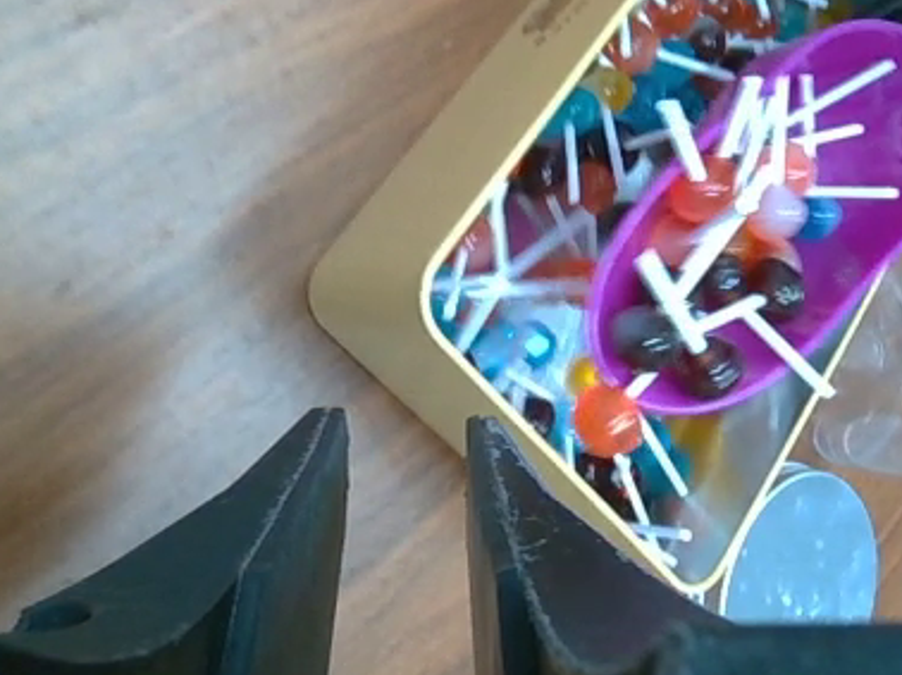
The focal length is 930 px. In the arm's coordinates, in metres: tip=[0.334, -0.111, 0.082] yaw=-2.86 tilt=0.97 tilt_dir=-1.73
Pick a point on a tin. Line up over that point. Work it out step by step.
Tin: at (466, 153)
Where the gripper would land: (246, 388)
Error right in the image: about 0.038 m
Error up in the image: about 0.052 m
Image right, in the arm's axes = (cos(yaw), sin(yaw)) = (cos(-2.86), sin(-2.86)) = (-0.961, -0.278)
Image up, in the arm's axes = (-sin(yaw), cos(yaw)) = (0.278, -0.961)
Move = error right * image right + error up * image up = 0.038 * (-0.961, -0.278) + 0.052 * (0.278, -0.961) = (-0.022, -0.061) m
Target = tip + move = (0.334, -0.111) + (-0.022, -0.061) = (0.312, -0.172) m
Distance to move = sqrt((-0.022)^2 + (-0.061)^2) = 0.065 m
Already lined up (within 0.02 m)? 0.065 >= 0.02, so no
